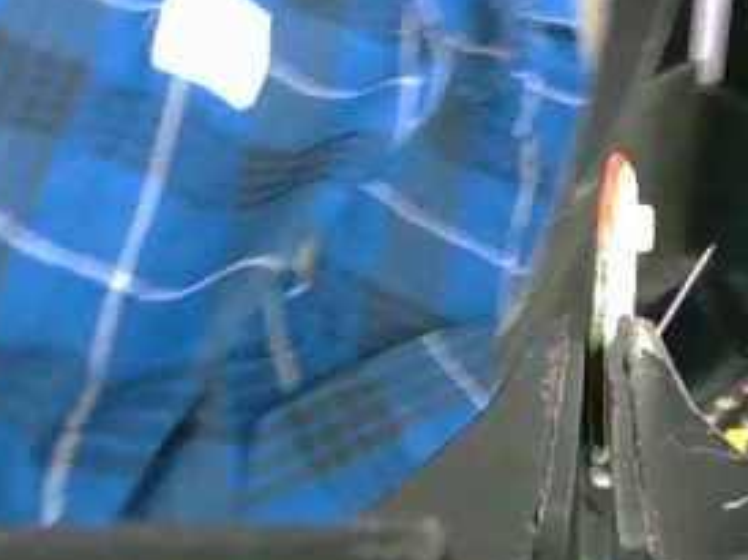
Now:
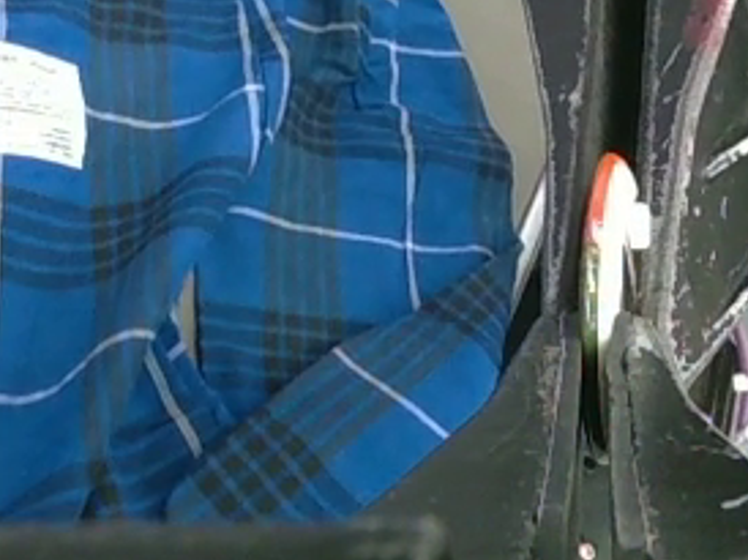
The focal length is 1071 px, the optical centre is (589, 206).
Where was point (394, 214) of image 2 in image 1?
[499, 231]
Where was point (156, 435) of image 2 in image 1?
[261, 362]
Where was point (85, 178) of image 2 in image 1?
[248, 120]
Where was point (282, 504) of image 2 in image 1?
[357, 457]
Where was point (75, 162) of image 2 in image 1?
[240, 103]
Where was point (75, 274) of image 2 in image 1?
[219, 199]
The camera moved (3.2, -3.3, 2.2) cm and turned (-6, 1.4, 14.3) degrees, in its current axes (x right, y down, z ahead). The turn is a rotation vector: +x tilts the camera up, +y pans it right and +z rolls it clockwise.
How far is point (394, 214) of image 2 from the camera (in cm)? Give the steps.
Match in image 1: (499, 231)
Lens distortion: small
Corrected for the turn = (499, 231) rotated by (6, -1.4, -14.3) degrees = (468, 145)
Shift in x = 468 - 394 = 74 px
Pixels from centre = 468 - 589 = -121 px
Depth = (focal length * move right - pixels from centre * move ahead) / shift = (1071 * 3.2 - (-121) * 2.2) / 74 = (3427.2 - (-266.2)) / 74 = 3693.4 / 74 = 49.9 cm
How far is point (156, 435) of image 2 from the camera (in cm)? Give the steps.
Match in image 1: (261, 362)
Lens distortion: small
Corrected for the turn = (261, 362) rotated by (6, -1.4, -14.3) degrees = (272, 329)
Shift in x = 272 - 156 = 116 px
Pixels from centre = 272 - 589 = -317 px
Depth = (focal length * move right - pixels from centre * move ahead) / shift = (1071 * 3.2 - (-317) * 2.2) / 116 = (3427.2 - (-697.4)) / 116 = 4124.6 / 116 = 35.6 cm
